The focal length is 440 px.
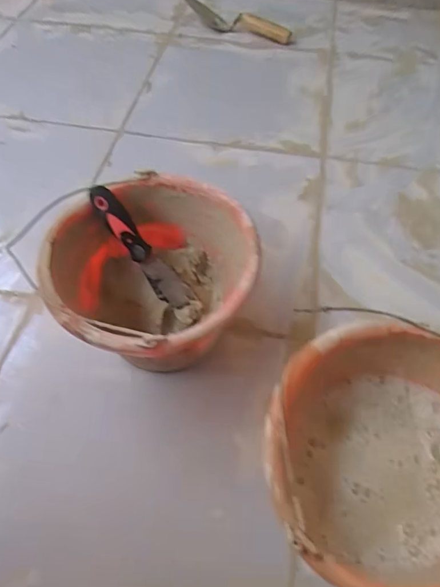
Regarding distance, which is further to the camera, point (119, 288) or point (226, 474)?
point (119, 288)

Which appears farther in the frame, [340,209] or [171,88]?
[171,88]

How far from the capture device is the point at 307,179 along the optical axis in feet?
2.588

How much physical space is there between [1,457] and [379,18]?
1.312m

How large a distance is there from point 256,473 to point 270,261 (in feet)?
1.052

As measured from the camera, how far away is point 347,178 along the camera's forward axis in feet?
2.572

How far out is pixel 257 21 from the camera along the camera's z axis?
3.383ft

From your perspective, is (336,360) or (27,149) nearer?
(336,360)

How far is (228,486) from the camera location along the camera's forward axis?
0.497 meters

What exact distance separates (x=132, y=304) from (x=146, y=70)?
675 millimetres

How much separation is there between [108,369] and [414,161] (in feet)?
2.181

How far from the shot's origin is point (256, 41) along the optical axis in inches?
42.65

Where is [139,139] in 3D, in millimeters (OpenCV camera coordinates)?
(-156, -297, 851)

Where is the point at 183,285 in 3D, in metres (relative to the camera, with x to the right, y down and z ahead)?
(-0.048, -0.010, 0.582)

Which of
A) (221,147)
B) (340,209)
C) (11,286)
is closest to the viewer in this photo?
(11,286)

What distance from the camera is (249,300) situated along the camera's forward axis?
0.636 metres

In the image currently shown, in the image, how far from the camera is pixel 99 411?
1.788 ft

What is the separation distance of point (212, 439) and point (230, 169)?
20.17 inches

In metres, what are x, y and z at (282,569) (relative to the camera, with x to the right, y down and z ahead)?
(0.063, 0.279, 0.443)

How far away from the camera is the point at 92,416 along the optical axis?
542 mm

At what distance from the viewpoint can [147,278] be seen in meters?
0.582

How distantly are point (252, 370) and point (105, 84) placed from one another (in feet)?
2.638

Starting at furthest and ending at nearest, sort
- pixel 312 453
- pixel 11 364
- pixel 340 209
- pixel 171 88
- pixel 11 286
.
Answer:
pixel 171 88
pixel 340 209
pixel 11 286
pixel 11 364
pixel 312 453
